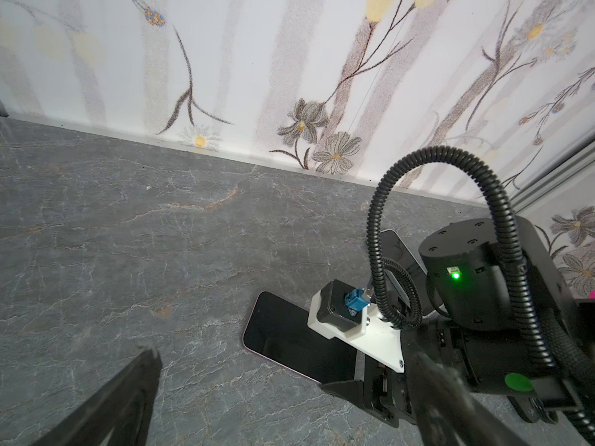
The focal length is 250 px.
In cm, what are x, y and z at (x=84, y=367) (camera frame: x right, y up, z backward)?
(-20.7, -13.1, -23.2)

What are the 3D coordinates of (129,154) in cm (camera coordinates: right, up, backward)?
(-27.4, 10.5, -38.9)

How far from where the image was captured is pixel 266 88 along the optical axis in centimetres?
42.6

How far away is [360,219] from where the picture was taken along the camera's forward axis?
499 mm

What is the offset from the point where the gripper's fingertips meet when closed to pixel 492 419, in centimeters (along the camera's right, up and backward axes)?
(5.7, 0.1, 2.5)

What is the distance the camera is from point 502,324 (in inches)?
6.83

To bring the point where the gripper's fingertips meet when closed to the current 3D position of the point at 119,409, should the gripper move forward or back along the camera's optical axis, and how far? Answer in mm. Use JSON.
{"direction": "back", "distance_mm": 24}

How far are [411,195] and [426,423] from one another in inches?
23.21

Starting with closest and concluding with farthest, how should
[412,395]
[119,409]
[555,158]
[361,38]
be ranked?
[119,409], [412,395], [361,38], [555,158]

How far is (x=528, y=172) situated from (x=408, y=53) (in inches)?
21.18

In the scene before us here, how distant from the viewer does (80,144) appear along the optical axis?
36.8 centimetres

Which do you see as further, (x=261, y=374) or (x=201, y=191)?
(x=201, y=191)

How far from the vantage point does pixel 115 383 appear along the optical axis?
2.82 inches

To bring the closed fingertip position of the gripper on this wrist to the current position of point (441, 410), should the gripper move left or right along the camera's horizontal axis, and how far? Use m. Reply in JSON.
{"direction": "right", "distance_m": 0.049}

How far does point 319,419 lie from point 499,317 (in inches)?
8.37

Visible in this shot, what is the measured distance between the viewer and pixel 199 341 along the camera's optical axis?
0.921ft

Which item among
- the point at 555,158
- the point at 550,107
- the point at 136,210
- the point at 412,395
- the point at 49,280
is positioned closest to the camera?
the point at 412,395

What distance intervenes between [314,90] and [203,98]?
0.640 ft

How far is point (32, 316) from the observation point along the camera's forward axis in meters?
0.238

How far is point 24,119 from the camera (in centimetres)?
36.9

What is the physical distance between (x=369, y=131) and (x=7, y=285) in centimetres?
58.4

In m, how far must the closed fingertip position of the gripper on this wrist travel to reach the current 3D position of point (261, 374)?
0.224

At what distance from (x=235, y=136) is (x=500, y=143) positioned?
614mm

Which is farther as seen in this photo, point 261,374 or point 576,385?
point 261,374

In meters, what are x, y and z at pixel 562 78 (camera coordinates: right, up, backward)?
(0.514, 0.265, -0.512)

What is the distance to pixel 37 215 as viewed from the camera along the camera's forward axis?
0.291 metres

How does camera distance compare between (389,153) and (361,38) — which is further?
(389,153)
